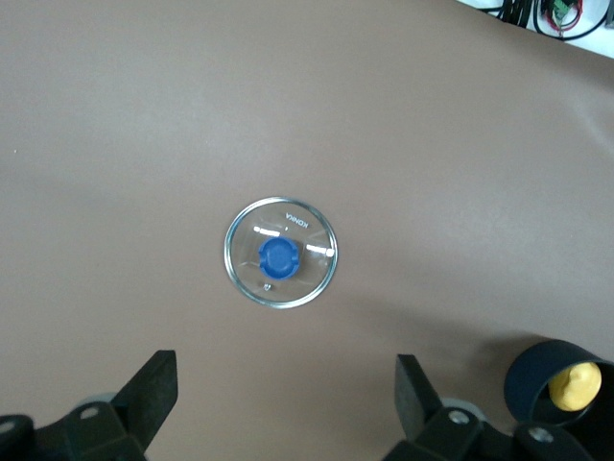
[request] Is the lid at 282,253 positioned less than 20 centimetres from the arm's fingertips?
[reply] No.
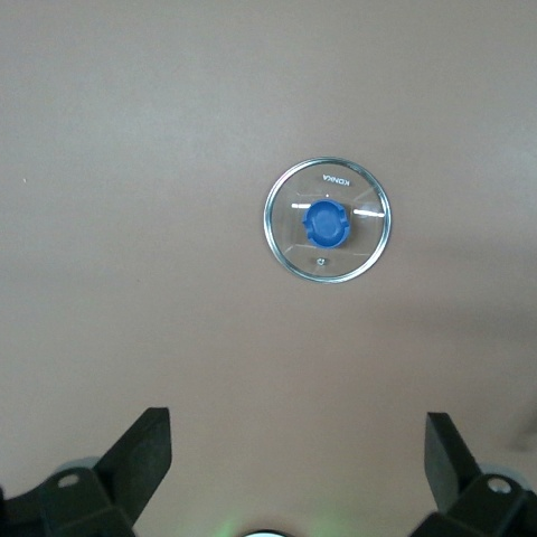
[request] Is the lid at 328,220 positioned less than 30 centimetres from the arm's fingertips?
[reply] No.
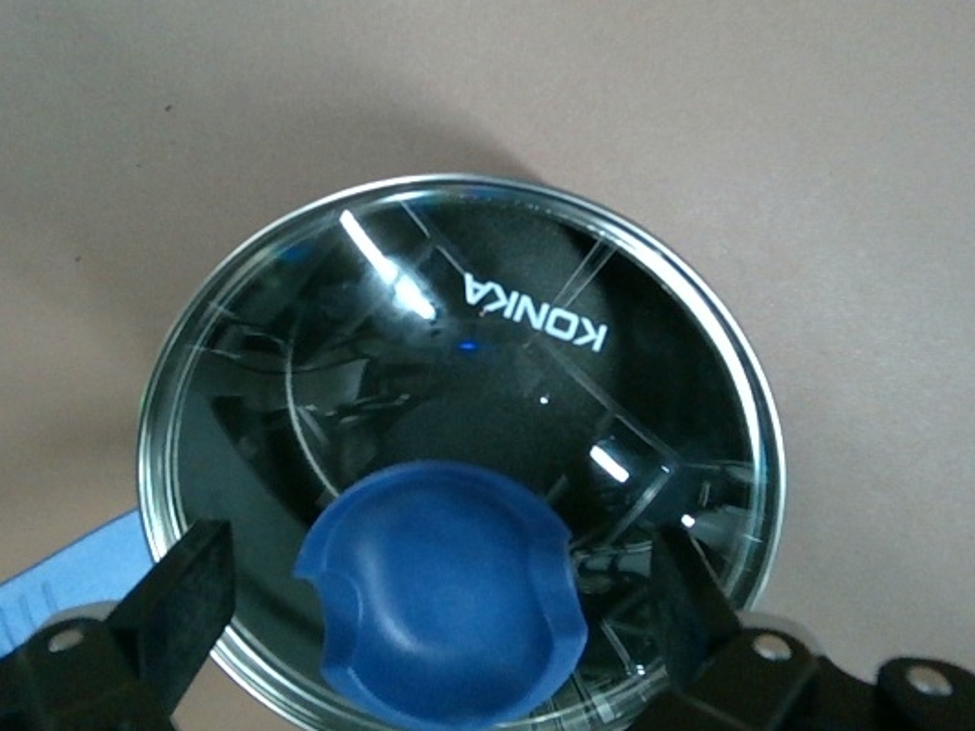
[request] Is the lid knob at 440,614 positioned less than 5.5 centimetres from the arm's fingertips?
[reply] Yes.
